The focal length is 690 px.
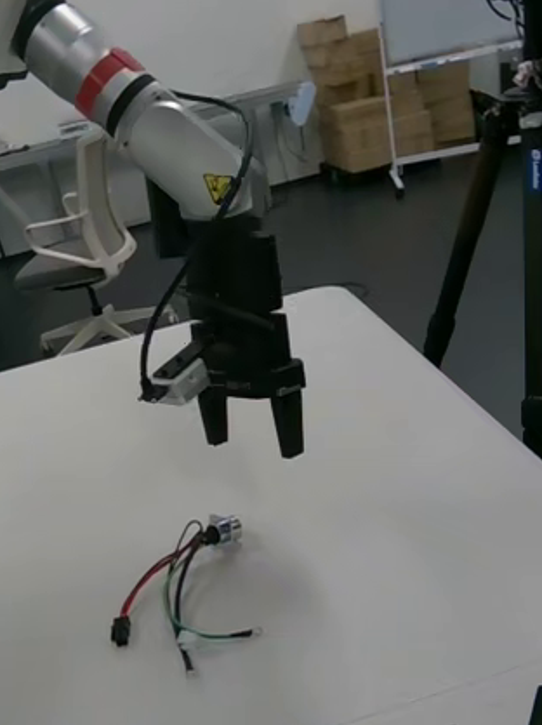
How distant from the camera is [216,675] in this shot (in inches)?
21.99

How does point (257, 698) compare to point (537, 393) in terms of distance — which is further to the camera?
point (537, 393)

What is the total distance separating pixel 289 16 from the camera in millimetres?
4701

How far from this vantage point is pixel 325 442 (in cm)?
84.3

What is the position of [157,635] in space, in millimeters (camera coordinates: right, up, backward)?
(-103, -247, -608)

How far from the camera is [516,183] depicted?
428.8cm

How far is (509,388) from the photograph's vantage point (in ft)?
7.756

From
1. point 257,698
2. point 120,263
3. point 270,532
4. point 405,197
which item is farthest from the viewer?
point 405,197

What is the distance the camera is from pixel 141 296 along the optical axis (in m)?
3.673

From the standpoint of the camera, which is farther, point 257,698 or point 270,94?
point 270,94

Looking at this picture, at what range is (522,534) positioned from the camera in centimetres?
64.4

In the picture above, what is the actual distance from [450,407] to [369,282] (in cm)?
254.5

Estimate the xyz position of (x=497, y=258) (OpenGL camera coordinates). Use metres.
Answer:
(1.107, 0.510, -3.416)

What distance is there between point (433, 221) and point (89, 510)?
3.502 meters

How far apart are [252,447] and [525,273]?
538 mm

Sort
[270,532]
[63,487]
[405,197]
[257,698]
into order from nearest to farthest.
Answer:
[257,698]
[270,532]
[63,487]
[405,197]

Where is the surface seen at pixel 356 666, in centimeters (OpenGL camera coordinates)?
(6.9, -24.4, -54.5)

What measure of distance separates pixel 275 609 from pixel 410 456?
0.259 metres

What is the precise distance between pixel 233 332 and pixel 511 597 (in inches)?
12.69

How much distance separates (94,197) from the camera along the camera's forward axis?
276.5 cm

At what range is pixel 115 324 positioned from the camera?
10.144ft

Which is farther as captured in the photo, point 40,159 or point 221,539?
point 40,159

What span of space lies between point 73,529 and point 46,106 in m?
4.453
